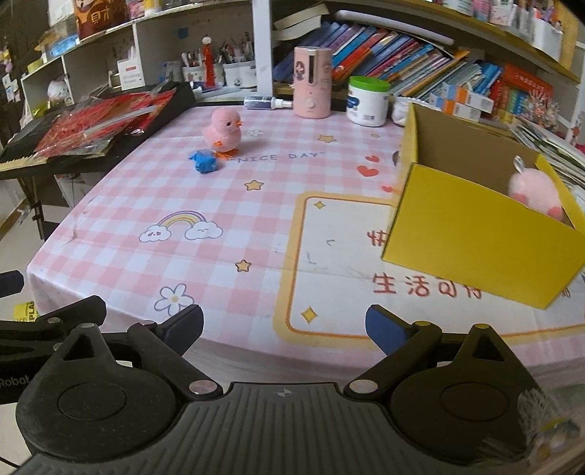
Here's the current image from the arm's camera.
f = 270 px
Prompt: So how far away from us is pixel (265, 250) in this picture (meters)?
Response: approximately 0.294 m

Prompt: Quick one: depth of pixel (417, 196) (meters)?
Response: approximately 0.213 m

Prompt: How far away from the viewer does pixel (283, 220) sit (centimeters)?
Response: approximately 32.8 cm

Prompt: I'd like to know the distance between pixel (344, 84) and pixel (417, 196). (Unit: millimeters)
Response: approximately 565 mm

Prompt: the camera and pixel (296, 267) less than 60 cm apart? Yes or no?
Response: yes

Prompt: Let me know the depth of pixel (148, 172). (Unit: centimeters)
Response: approximately 42.4 cm

